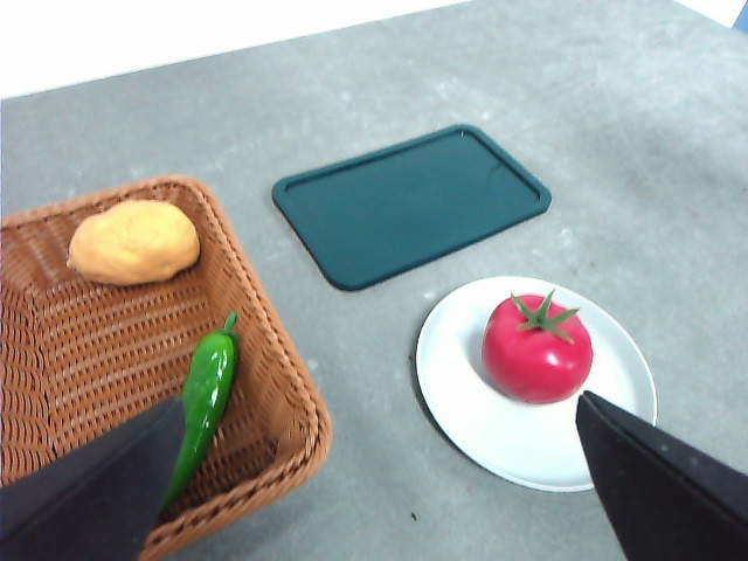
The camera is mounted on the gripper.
Operator: Turning the picture 90 degrees clockwise into portrait, which half would hold the brown wicker basket at (91, 351), the top or bottom?
a. top
b. bottom
Robot: a.
Operator: In a copy of this image mirrored top-to-bottom, is the tomato at (535, 339) to the left or right of the green pepper at (206, 388)?
a. right
b. left
Robot: a.
Operator: After a vertical flip of this frame, where would the green pepper at (206, 388) appear: left or right?
a. right
b. left
Robot: b.
